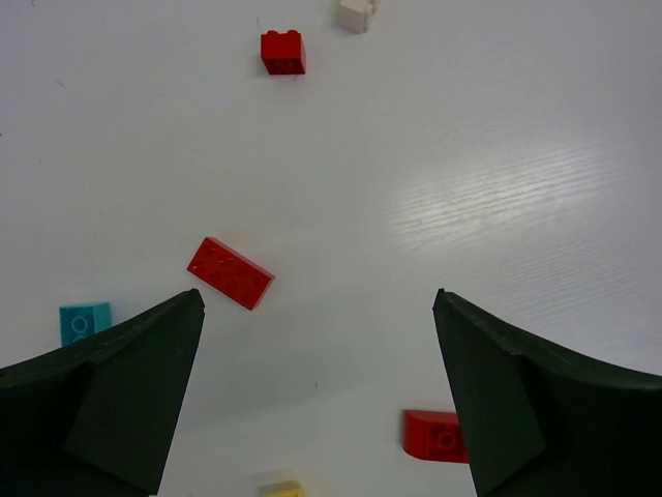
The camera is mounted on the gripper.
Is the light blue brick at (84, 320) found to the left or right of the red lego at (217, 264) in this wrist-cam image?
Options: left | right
left
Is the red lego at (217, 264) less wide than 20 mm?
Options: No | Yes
No
